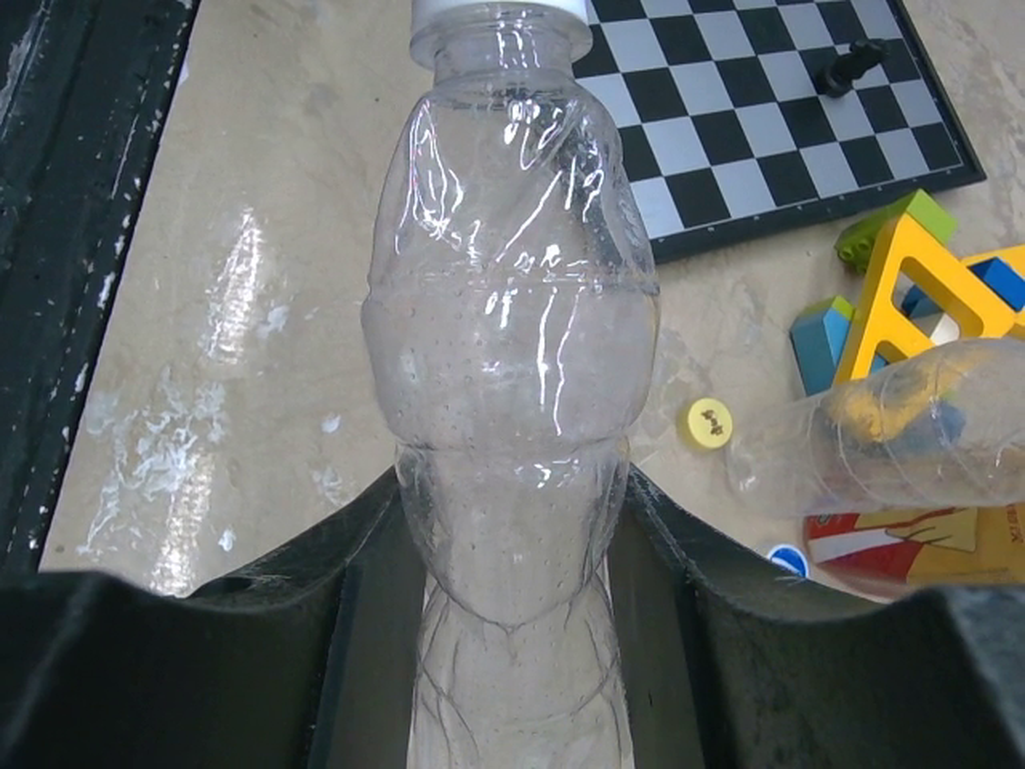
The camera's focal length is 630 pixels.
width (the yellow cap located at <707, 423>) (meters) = 0.03
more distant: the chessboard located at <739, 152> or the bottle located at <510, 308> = chessboard
